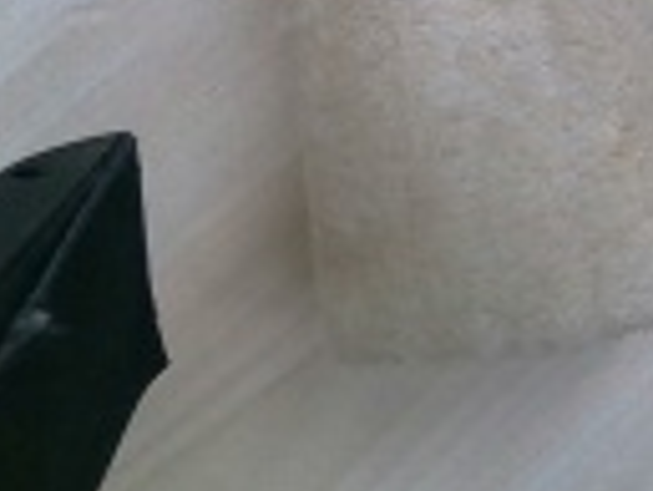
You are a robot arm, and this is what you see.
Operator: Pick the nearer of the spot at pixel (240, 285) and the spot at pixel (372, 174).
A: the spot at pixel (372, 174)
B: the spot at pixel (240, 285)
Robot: A: the spot at pixel (372, 174)
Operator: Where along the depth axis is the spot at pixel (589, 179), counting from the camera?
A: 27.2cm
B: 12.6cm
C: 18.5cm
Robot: B: 12.6cm
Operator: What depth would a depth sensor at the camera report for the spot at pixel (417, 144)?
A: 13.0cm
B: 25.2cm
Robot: A: 13.0cm
